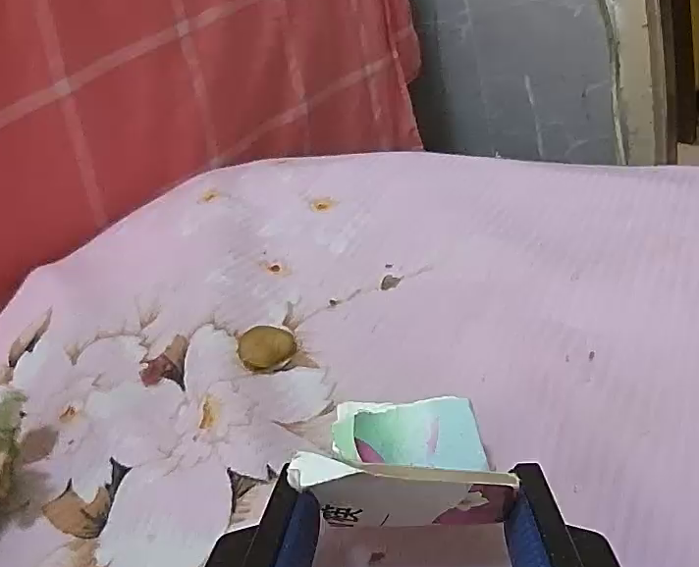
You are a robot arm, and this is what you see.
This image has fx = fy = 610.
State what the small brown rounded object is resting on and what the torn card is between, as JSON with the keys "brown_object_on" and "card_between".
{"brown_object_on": "pink floral cloth", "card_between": "gripper jaws"}
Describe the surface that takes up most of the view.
It is a pink fabric surface printed with large pale flowers.
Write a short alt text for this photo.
A gripper holds a torn piece of printed card above a pink floral cloth with a small brown rounded object on it.
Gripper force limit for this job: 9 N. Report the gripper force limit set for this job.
The gripper force limit is 9 N.
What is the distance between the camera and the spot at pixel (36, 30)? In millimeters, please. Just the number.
299
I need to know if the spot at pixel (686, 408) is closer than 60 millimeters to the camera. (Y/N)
N
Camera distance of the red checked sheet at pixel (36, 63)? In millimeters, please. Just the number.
306
